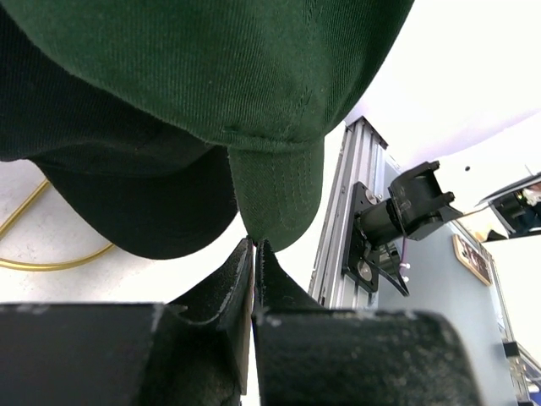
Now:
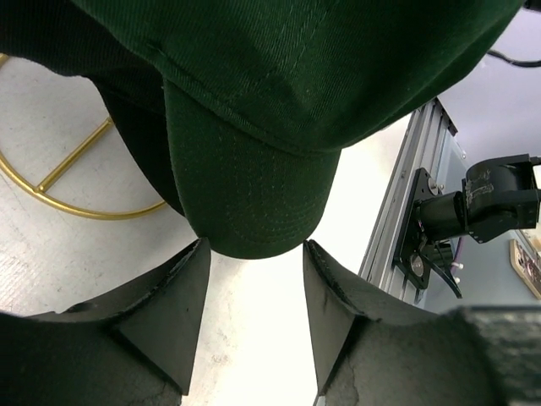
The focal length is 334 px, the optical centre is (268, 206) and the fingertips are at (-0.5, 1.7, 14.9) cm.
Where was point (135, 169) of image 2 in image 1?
[79, 221]
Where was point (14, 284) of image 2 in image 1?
out of view
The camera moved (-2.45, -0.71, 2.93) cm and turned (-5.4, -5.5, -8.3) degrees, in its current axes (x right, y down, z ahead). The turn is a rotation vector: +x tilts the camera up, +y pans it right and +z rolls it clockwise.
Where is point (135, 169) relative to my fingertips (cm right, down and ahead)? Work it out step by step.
Match in image 1: (79, 221)
Lens distortion: small, but the parallax is too slight for a reliable depth
Depth ≈ 24.7 cm
Right of the camera = (x - centre x) × depth / focal length = (135 - 268) × 24.7 / 334 = -9.8 cm
Down from the camera = (y - centre y) × depth / focal length = (169 - 206) × 24.7 / 334 = -2.7 cm
From the fingertips = (right, down, depth) - fingertips = (-9.8, -2.7, 24.7) - (-0.5, 1.7, 14.9) = (-9.3, -4.4, 9.8) cm
Between the fingers? no
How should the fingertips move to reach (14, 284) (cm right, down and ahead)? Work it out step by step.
Match in image 1: out of view, so can't triangulate
Depth ≈ 18.5 cm
Right of the camera ≈ -14.3 cm
Down from the camera ≈ 4.4 cm
From the fingertips = (right, down, depth) - fingertips = (-14.3, 4.4, 18.5) - (-0.5, 1.7, 14.9) = (-13.8, 2.7, 3.6) cm
Between the fingers? no
